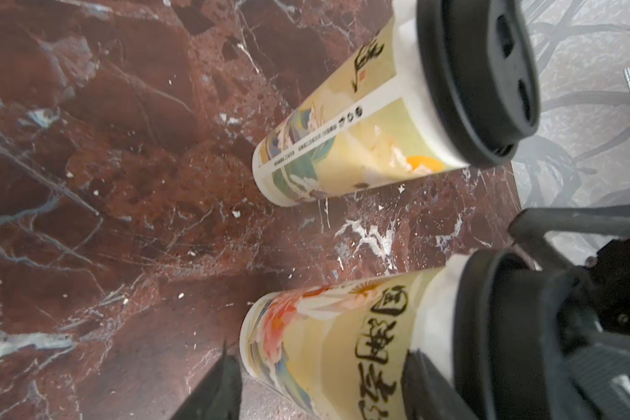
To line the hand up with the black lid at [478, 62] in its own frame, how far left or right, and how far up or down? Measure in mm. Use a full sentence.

The in-plane displacement from the gripper axis to the black lid at [478, 62] amounts to 58 millimetres to the right and 77 millimetres up.

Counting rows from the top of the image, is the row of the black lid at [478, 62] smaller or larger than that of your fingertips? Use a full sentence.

The row number is smaller for the black lid at [478, 62].

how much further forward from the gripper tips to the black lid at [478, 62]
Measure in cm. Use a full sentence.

Along where the gripper points, the separation between its tips and the black lid at [478, 62] is 6.1 centimetres.

